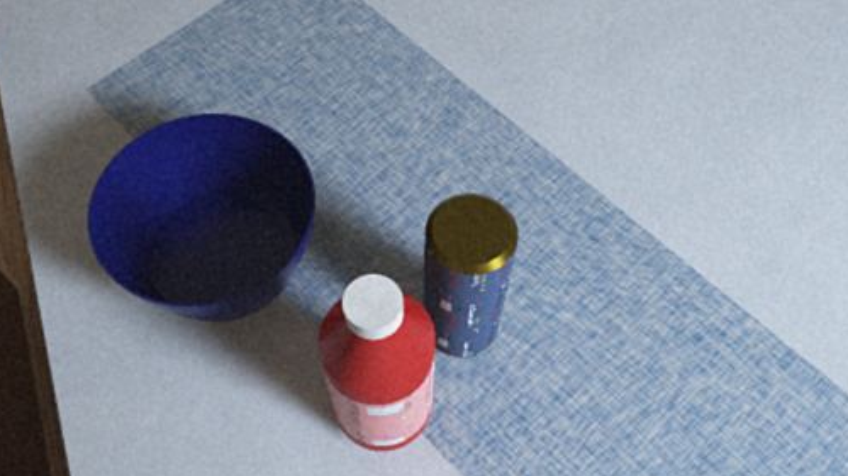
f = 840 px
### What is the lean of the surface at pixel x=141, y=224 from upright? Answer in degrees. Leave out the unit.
19

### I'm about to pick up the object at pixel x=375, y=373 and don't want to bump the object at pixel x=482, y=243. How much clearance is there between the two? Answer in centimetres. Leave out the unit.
2.0

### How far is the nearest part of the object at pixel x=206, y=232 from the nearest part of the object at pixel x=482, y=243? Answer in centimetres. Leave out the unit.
8.0

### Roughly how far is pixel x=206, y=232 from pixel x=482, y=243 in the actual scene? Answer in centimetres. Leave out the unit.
24.6

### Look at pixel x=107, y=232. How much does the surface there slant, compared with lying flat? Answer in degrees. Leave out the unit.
76

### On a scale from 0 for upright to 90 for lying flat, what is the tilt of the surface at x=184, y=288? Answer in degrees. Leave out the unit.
90

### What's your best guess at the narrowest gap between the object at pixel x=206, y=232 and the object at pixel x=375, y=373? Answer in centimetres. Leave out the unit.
5.8

